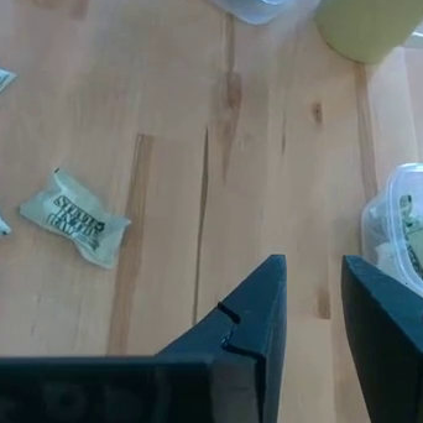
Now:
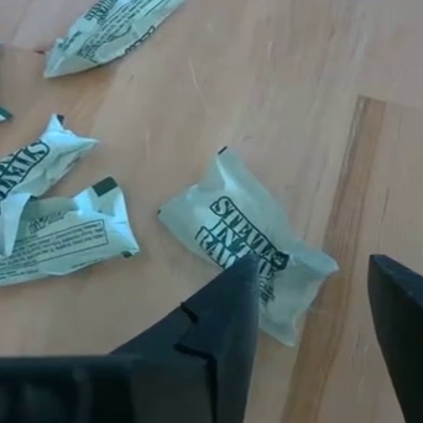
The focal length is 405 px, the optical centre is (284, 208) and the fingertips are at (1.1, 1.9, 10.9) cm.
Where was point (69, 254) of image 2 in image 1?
out of view
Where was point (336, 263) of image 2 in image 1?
[131, 221]
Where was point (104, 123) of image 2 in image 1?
out of view
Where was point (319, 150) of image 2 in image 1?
[117, 165]
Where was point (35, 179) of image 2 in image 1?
out of view
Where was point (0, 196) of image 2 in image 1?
out of view
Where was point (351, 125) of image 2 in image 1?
[135, 150]
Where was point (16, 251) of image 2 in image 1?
out of view
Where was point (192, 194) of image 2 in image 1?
[40, 197]
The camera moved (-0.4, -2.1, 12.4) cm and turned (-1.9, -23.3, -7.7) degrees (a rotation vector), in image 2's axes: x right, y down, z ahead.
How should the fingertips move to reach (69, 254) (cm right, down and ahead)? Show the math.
Match in image 1: out of view, so can't triangulate
Depth ≈ 11.7 cm
Right of the camera = (x - centre x) * depth / focal length = (69 - 284) * 11.7 / 405 = -6.2 cm
Down from the camera = (y - centre y) * depth / focal length = (254 - 208) * 11.7 / 405 = 1.3 cm
Offset = (right, down, depth) - fingertips = (-6.2, 1.3, 11.7) - (1.1, 1.9, 10.9) = (-7.3, -0.6, 0.8) cm
Between the fingers? no
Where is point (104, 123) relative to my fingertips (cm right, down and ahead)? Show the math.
Match in image 1: out of view, so can't triangulate
Depth ≈ 13.9 cm
Right of the camera = (x - centre x) * depth / focal length = (104 - 284) * 13.9 / 405 = -6.2 cm
Down from the camera = (y - centre y) * depth / focal length = (123 - 208) * 13.9 / 405 = -2.9 cm
Offset = (right, down, depth) - fingertips = (-6.2, -2.9, 13.9) - (1.1, 1.9, 10.9) = (-7.3, -4.8, 3.0) cm
Between the fingers? no
